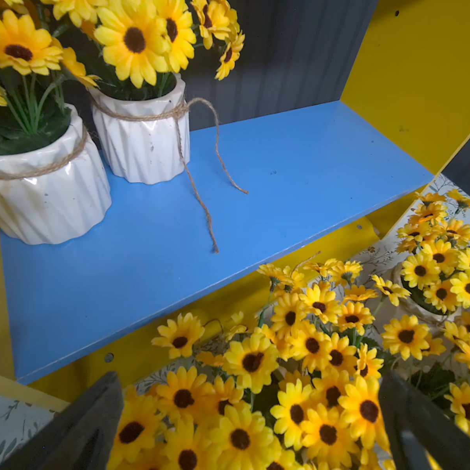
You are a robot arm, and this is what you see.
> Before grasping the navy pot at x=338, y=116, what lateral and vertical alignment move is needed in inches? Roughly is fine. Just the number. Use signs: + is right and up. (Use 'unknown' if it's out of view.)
unknown
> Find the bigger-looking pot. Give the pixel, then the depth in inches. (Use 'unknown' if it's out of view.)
x=36, y=195, 7 inches
